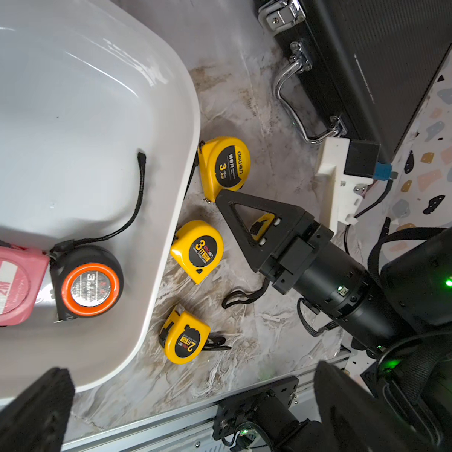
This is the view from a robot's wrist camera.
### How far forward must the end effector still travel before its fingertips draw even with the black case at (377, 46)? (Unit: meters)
0.258 meters

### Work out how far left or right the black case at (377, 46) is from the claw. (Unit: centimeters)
Right 19.2 centimeters

